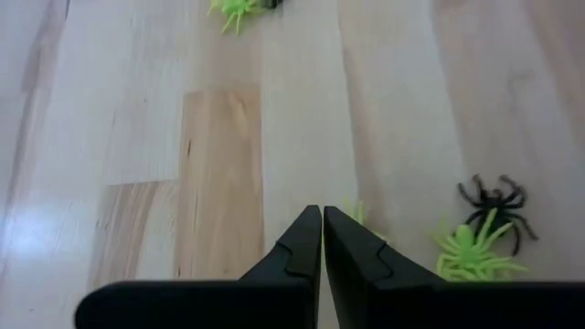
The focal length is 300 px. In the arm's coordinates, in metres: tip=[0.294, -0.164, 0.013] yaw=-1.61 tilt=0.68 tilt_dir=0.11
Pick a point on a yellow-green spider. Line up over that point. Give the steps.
Yellow-green spider: at (359, 212)
Going straight down, the gripper lands at: (324, 225)
Gap right in the image ≈ 0.016 m
Gap up in the image ≈ 0.006 m
Image right, in the arm's axes = (cos(yaw), sin(yaw)) = (cos(-1.61), sin(-1.61)) = (-0.039, -0.999)
Image up, in the arm's axes = (-sin(yaw), cos(yaw)) = (0.999, -0.039)
Move = gap right × image right + gap up × image up = 0.016 × (-0.039, -0.999) + 0.006 × (0.999, -0.039) = (0.005, -0.016) m
Goal = tip + move = (0.294, -0.164) + (0.005, -0.016) = (0.299, -0.180) m
Distance to move = √(0.005² + (-0.016)²) = 0.017 m
Already lined up (within 0.02 m)? 0.017 < 0.02, so yes
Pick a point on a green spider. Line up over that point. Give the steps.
Green spider: at (475, 247)
Going straight down, the gripper lands at: (324, 225)
Gap right in the image ≈ 0.058 m
Gap up in the image ≈ -0.010 m
Image right, in the arm's axes = (cos(yaw), sin(yaw)) = (cos(-1.61), sin(-1.61)) = (-0.039, -0.999)
Image up, in the arm's axes = (-sin(yaw), cos(yaw)) = (0.999, -0.039)
Move = gap right × image right + gap up × image up = 0.058 × (-0.039, -0.999) + (-0.010) × (0.999, -0.039) = (-0.012, -0.058) m
Goal = tip + move = (0.294, -0.164) + (-0.012, -0.058) = (0.282, -0.222) m
Distance to move = √((-0.012)² + (-0.058)²) = 0.059 m
Already lined up (within 0.02 m)? 0.059 ≥ 0.02, so no
